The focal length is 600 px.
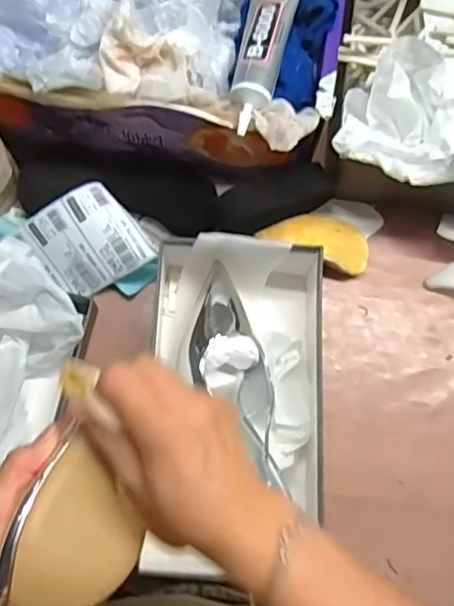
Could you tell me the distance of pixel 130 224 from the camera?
0.615 m

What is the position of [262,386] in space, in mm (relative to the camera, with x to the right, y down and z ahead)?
(34, 80, 589)

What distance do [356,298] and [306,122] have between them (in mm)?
211

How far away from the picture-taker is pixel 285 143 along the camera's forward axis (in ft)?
1.752

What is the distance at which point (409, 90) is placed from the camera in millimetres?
573

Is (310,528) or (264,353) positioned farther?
(264,353)

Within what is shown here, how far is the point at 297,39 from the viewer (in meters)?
0.572

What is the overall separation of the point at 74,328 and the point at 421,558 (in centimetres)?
39.7

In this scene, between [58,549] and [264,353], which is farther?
[264,353]

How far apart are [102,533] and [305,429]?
0.279 meters

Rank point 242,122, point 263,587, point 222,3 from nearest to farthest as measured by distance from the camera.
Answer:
point 263,587 → point 242,122 → point 222,3

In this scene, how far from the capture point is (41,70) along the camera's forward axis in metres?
0.507

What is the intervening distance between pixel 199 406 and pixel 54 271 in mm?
349

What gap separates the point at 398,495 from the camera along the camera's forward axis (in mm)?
612

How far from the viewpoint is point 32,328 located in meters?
0.572

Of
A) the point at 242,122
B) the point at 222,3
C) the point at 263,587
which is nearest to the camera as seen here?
the point at 263,587

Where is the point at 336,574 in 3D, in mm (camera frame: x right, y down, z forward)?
(57, 142, 327)

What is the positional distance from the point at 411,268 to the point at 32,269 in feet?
1.331

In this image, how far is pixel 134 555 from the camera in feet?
1.149

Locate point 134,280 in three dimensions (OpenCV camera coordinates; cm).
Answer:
(-9.7, -2.4, 63.0)

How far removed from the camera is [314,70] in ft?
1.873

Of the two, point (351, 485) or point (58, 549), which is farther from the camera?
point (351, 485)

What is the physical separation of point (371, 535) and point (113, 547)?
33.8cm
